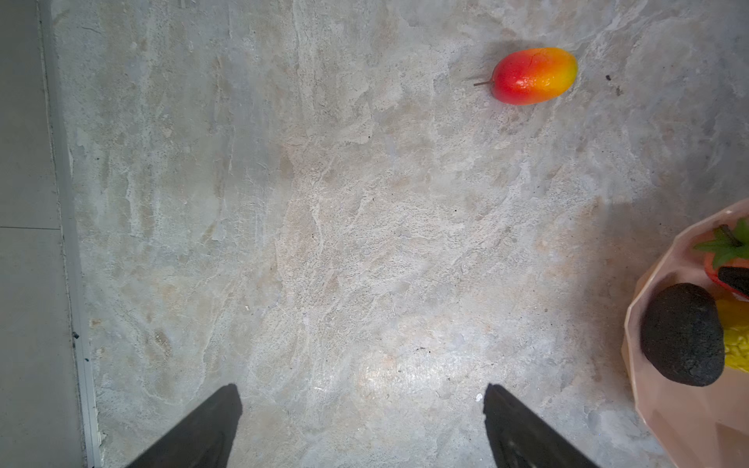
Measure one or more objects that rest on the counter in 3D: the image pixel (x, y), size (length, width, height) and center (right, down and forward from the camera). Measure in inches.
- red yellow mango: [530, 76], [2.9, 1.7, 1.3], [6.0, -5.6, 10.6] in

